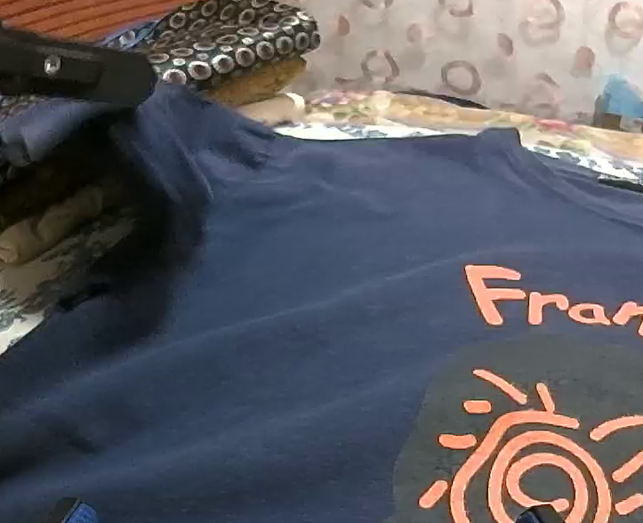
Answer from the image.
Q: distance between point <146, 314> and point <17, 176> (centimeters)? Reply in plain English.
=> A straight line from point <146, 314> to point <17, 176> would be 13.8 centimeters long.
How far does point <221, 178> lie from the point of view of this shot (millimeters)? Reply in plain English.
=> Point <221, 178> appears at a camera distance of 313 millimeters.
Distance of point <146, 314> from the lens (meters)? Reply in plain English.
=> From the lens, point <146, 314> is about 0.203 meters away.
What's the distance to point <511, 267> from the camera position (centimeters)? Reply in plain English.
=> The distance between the lens and point <511, 267> is 22.7 centimeters.
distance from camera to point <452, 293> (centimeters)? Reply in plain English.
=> The camera sees point <452, 293> at a depth of 21.1 centimeters.
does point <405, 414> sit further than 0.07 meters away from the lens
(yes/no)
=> yes
